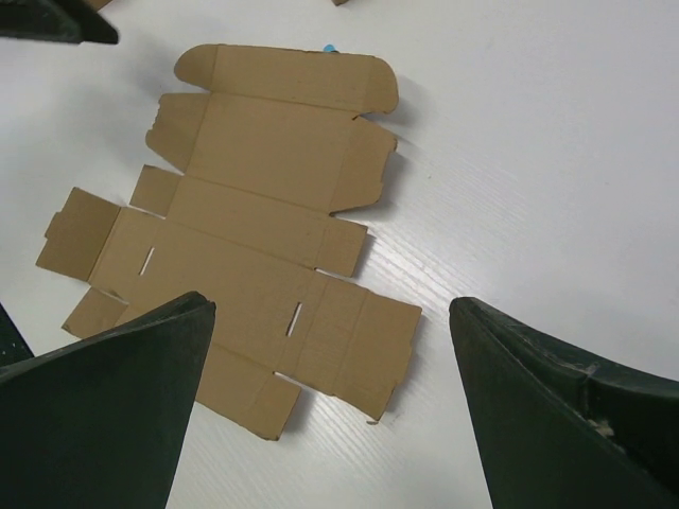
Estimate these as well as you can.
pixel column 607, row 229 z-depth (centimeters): 29.8
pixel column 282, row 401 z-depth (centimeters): 32.8
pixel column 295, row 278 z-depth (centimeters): 36.1
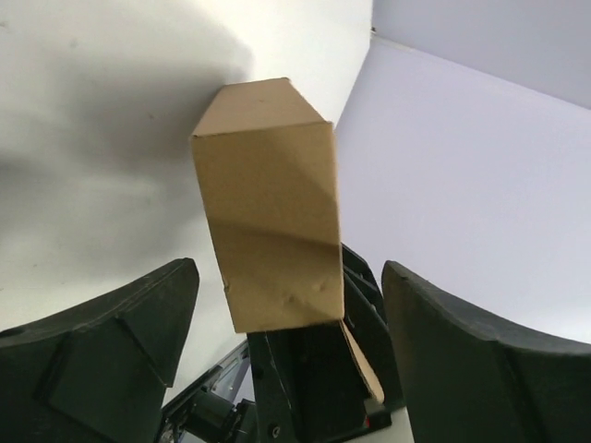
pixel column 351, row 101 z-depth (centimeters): 83.3
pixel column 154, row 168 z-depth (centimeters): 24.0
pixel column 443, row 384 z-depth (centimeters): 8.4
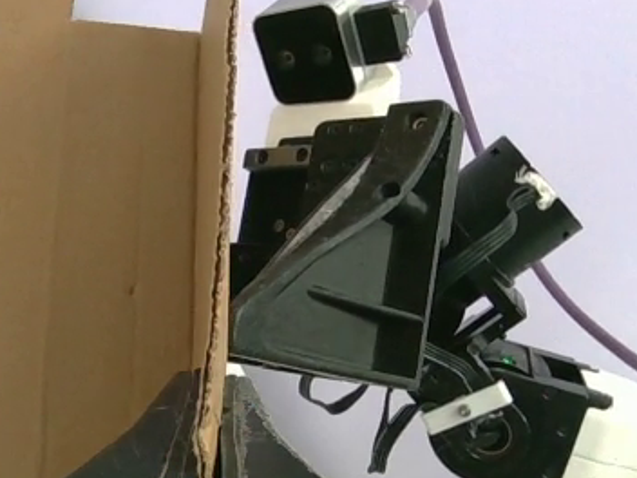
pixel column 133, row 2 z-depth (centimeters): 79.6
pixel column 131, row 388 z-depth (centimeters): 20.0
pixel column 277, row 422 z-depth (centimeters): 72.8
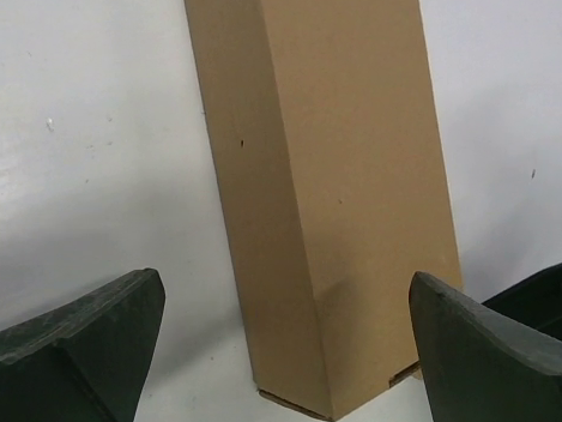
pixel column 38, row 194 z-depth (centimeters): 15.7
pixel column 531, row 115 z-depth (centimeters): 38.4
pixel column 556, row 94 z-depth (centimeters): 42.1
